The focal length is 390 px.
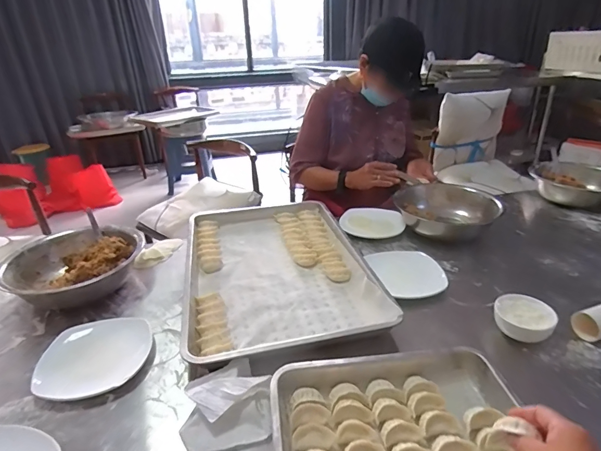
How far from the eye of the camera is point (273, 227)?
3.530ft

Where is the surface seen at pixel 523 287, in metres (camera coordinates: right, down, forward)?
(0.471, 0.130, 0.815)

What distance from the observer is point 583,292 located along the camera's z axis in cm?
77.7

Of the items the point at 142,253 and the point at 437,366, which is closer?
the point at 437,366

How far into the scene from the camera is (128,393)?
1.996 feet

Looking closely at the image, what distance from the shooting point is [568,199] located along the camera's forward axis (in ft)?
3.707

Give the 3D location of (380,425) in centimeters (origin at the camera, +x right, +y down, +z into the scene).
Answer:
(11.1, 27.4, 53.3)

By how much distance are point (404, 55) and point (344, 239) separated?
19.87 inches

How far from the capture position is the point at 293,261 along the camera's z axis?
3.011 ft

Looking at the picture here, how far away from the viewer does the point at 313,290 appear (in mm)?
826

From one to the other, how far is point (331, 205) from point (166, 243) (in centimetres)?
53.1

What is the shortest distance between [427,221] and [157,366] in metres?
0.709

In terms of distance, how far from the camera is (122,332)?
697mm

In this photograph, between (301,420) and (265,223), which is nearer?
(301,420)

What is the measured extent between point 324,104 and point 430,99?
5.571 feet

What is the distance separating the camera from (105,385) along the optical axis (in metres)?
0.610

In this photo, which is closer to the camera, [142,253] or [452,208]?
[142,253]

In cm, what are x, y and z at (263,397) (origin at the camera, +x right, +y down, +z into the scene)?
(-5.4, 24.7, 56.1)

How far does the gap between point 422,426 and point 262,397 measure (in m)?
0.224

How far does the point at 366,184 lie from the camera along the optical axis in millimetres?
1156

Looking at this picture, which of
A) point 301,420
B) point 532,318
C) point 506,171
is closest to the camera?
point 301,420

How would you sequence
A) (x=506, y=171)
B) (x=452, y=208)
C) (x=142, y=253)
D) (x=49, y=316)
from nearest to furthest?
(x=49, y=316), (x=142, y=253), (x=452, y=208), (x=506, y=171)

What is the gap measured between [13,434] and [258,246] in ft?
1.983
